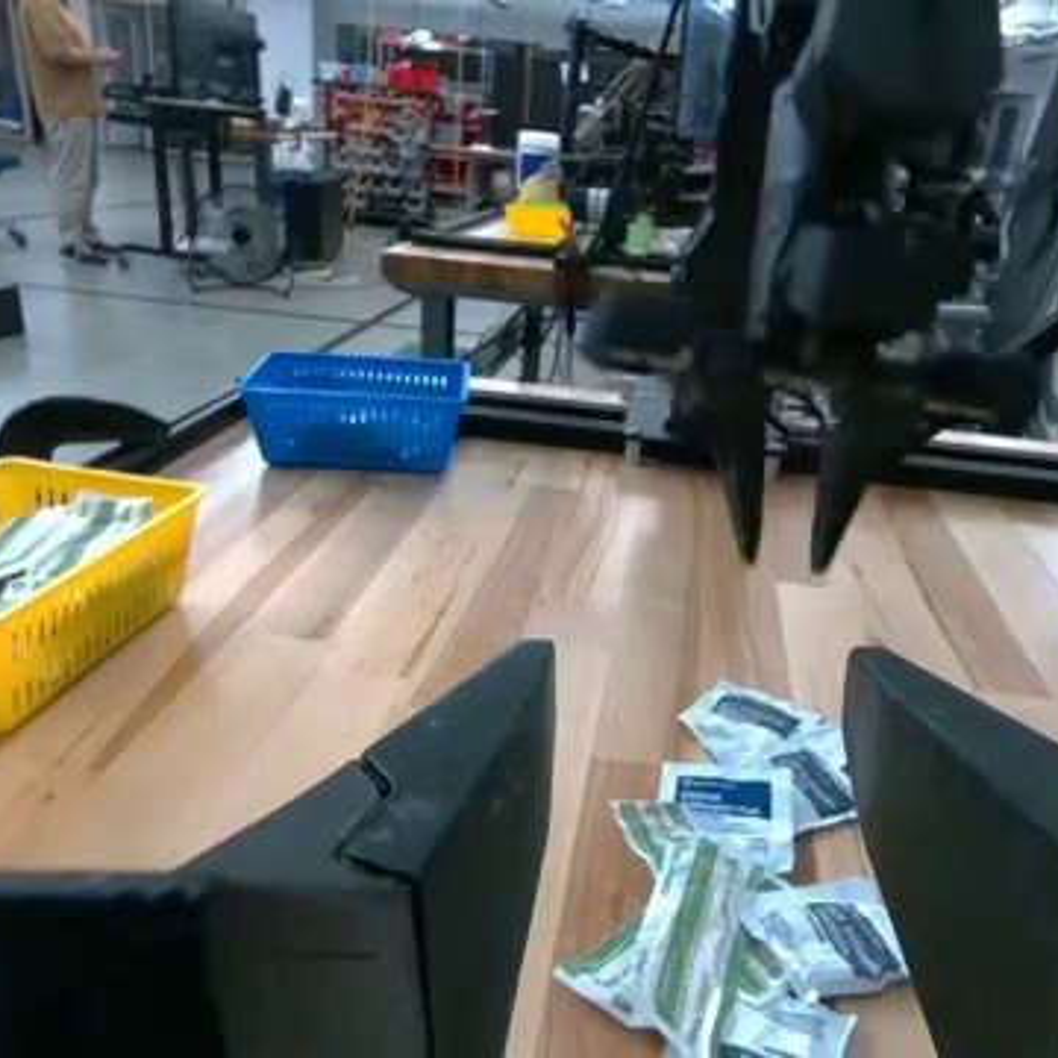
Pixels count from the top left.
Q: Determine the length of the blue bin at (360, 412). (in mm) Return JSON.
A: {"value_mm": 143}
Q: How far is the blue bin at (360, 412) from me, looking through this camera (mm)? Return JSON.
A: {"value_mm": 659}
